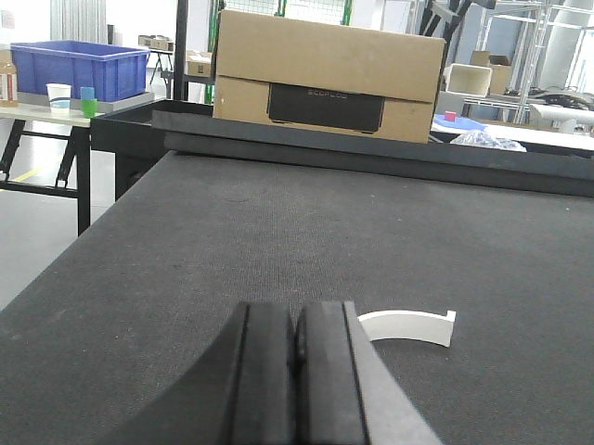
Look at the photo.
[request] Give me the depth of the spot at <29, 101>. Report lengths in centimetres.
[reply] 143.7
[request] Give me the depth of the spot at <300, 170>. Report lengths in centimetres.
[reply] 93.4
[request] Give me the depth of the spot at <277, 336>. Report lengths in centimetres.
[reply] 9.4
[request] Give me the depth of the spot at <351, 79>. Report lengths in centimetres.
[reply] 93.5
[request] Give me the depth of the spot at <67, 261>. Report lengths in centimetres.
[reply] 47.8
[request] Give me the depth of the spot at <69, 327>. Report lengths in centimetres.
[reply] 37.4
